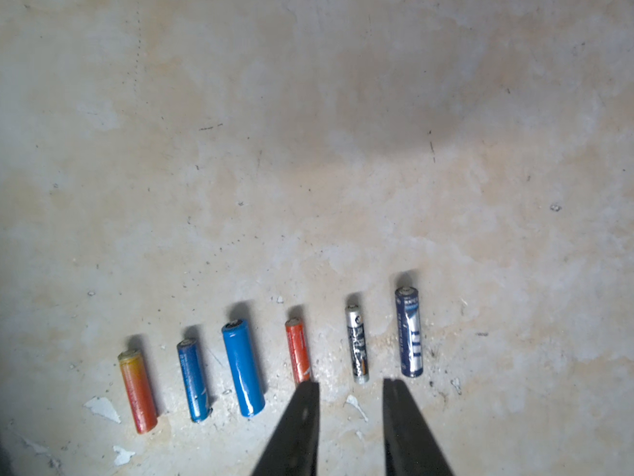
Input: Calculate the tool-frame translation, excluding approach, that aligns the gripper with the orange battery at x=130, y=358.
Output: left by 11.2 centimeters / down by 5.4 centimeters
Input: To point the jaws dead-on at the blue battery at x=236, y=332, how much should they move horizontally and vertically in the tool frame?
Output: left by 5.5 centimeters / down by 4.4 centimeters
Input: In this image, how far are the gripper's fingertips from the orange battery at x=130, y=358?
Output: 13.9 centimeters
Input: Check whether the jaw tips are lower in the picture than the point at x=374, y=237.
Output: yes
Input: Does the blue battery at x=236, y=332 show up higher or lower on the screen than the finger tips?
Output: higher
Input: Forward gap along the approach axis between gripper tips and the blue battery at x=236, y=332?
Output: 6.8 centimeters
